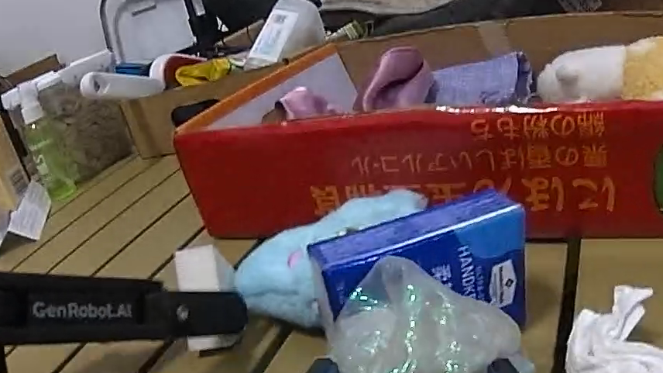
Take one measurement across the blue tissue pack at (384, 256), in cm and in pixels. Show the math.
Real span ≈ 7.4 cm
Endpoints: (308, 256), (524, 256)
Span in pixels = 524 - 308 = 216 px
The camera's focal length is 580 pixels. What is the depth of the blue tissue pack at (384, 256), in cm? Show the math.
Distance = focal length · real span / span in pixels = 580 · 7.4 / 216 = 19.9 cm
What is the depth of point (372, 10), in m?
0.61
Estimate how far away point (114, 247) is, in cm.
37.0
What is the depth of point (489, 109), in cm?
24.1
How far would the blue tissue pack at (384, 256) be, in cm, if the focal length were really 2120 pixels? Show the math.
Distance = focal length · real span / span in pixels = 2120 · 7.4 / 216 = 72.6 cm
